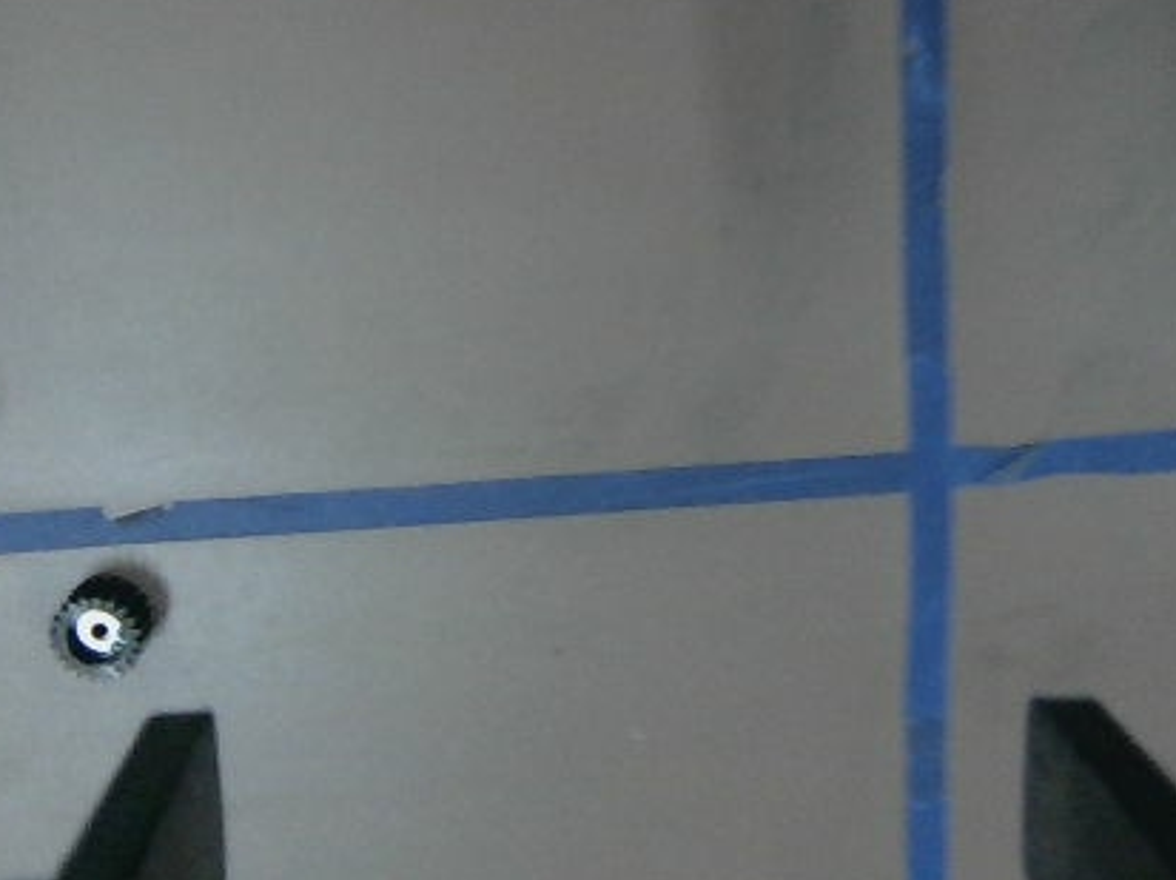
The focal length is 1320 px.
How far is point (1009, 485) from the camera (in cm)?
30.4
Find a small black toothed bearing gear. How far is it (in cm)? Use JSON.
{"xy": [101, 630], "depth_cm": 31.3}
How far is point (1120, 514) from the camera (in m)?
0.305
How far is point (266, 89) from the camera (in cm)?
28.9
